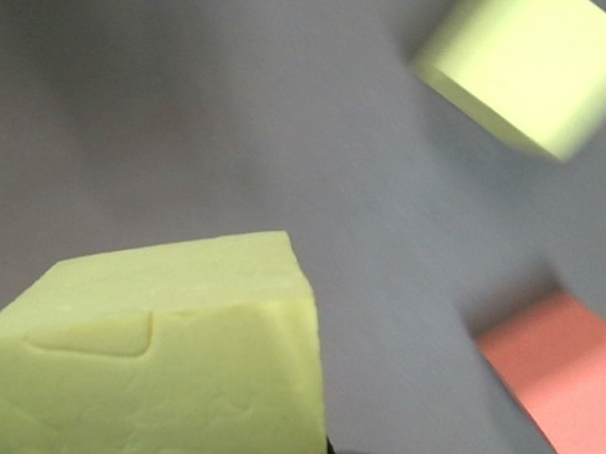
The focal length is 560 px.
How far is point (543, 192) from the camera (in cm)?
31.1
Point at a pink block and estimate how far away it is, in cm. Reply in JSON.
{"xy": [579, 376], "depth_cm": 27.1}
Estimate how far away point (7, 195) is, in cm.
34.3
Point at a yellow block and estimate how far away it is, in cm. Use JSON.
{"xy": [528, 58], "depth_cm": 24.3}
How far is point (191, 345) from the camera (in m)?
0.10
